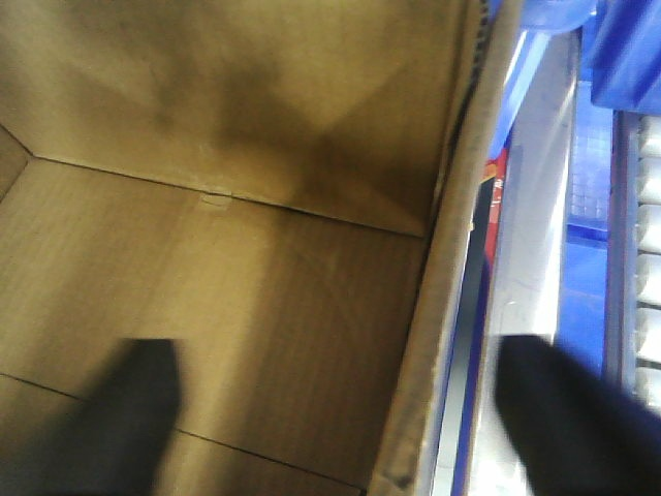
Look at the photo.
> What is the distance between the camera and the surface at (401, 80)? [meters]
0.210m.
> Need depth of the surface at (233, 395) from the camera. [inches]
11.3in.
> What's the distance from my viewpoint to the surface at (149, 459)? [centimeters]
8.8cm.
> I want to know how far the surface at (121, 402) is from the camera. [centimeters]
8.6cm.
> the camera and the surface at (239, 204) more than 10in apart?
Yes.
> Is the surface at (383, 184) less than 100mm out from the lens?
No.
